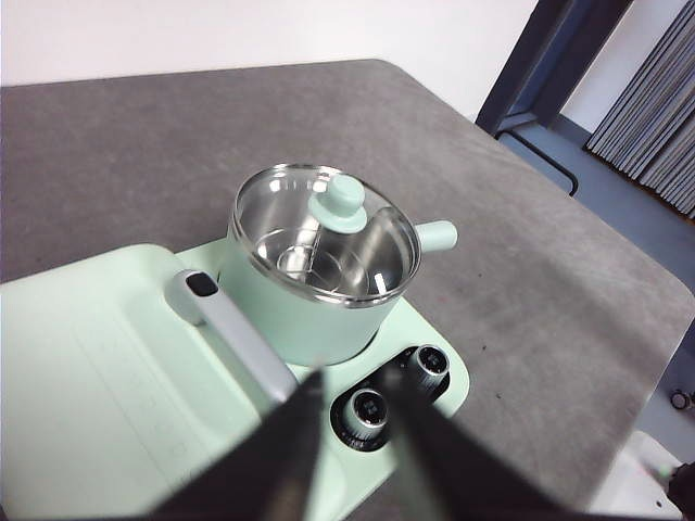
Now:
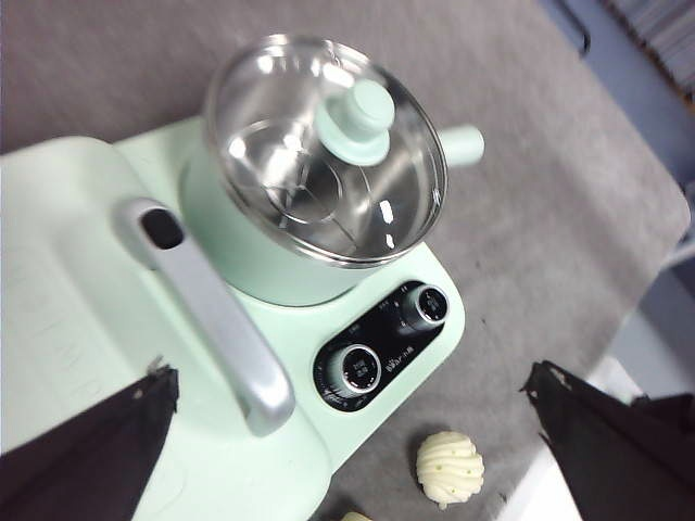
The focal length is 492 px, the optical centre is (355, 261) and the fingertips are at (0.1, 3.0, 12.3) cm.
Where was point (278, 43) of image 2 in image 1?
[281, 170]
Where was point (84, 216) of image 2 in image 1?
[146, 291]
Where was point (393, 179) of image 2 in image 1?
[376, 249]
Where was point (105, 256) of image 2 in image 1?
[161, 318]
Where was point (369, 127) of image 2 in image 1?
[348, 202]
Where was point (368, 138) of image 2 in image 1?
[349, 213]
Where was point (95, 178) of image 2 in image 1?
[154, 267]
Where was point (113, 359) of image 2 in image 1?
[166, 386]
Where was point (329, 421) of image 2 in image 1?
[347, 455]
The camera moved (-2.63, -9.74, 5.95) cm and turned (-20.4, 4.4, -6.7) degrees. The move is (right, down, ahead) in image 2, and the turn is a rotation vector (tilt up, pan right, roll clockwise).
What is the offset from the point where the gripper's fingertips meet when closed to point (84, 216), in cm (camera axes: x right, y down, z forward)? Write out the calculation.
Match in image 1: (146, 291)
Lens distortion: small
With the camera's turn undone = (146, 291) rotated by (20.4, -4.4, 6.7) degrees = (95, 79)
Disparity in y = 79 - 216 = -137 px
Pixels from centre = 79 - 261 = -182 px
Depth = (focal length · move down - pixels from centre · move ahead) / disparity = (492 · (-9.74) - (-182) · 5.95) / (-137) = (-4792.08 - (-1082.9)) / (-137) = -3709.18 / (-137) = 27.1 cm
Right of the camera = (x - centre x) · depth / focal length = (84 - 355) · 27.1 / 492 = -14.9 cm
Down from the camera = (y - centre y) · depth / focal length = (216 - 261) · 27.1 / 492 = -2.5 cm
Offset = (right, down, depth) - fingertips = (-14.9, -2.5, 27.1) - (0.1, 3.0, 12.3) = (-15.0, -5.5, 14.8) cm
Is that point where the fingertips would close? no
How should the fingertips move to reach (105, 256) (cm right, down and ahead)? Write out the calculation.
Match in image 1: (161, 318)
Lens distortion: small
With the camera's turn undone = (161, 318) rotated by (20.4, -4.4, 6.7) degrees = (114, 112)
Disparity in y = 112 - 256 = -144 px
Pixels from centre = 112 - 261 = -149 px
Depth = (focal length · move down - pixels from centre · move ahead) / disparity = (492 · (-9.74) - (-149) · 5.95) / (-144) = (-4792.08 - (-886.55)) / (-144) = -3905.53 / (-144) = 27.1 cm
Right of the camera = (x - centre x) · depth / focal length = (105 - 355) · 27.1 / 492 = -13.8 cm
Down from the camera = (y - centre y) · depth / focal length = (256 - 261) · 27.1 / 492 = -0.3 cm
Offset = (right, down, depth) - fingertips = (-13.8, -0.3, 27.1) - (0.1, 3.0, 12.3) = (-13.9, -3.3, 14.8) cm
Is that point where the fingertips would close? no
